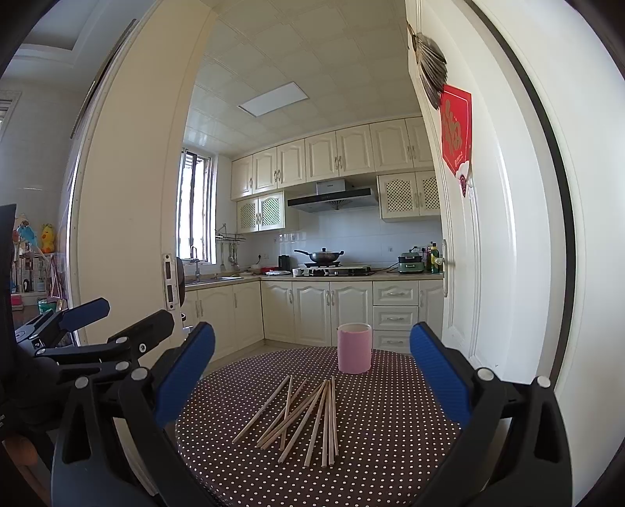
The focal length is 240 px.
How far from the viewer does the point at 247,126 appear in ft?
6.911

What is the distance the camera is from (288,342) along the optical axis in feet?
7.645

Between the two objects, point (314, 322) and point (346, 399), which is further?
point (314, 322)

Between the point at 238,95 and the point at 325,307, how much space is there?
1975 mm

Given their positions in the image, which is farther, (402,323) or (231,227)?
(231,227)

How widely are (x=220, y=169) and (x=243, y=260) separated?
1193 millimetres

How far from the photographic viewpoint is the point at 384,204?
2.132 meters

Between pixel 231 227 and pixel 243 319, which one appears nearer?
pixel 243 319

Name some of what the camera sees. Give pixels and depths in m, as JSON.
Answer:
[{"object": "pink cup", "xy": [354, 348], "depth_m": 0.490}]

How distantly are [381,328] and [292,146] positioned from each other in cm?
204.9

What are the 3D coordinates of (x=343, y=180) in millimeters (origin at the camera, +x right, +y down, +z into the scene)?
(316, -712, 2244)

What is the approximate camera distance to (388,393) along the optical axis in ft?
1.223

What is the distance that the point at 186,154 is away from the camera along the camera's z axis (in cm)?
229.9

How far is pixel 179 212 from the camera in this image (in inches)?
89.54

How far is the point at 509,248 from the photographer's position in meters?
0.364

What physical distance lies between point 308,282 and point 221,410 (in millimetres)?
1893

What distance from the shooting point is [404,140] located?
75.84 inches

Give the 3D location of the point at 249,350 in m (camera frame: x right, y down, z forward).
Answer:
(-0.606, 0.940, 2.174)
